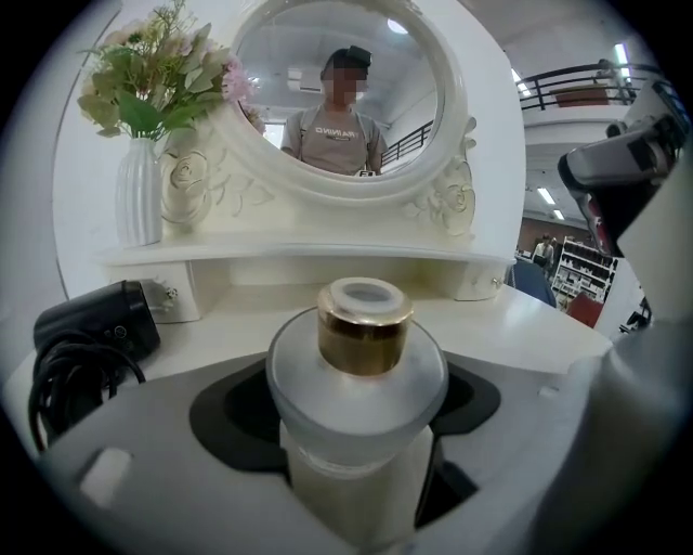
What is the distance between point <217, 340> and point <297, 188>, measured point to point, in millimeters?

Roughly 220 mm in a straight line.

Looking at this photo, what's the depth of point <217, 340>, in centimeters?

Estimated at 13.2 cm.

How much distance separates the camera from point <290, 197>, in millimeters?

It's 226 mm away.

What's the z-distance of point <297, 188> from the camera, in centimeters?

I'd say 21.7 cm.

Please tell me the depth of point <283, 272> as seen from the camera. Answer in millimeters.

Close to 248 mm.

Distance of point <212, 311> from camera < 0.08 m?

No

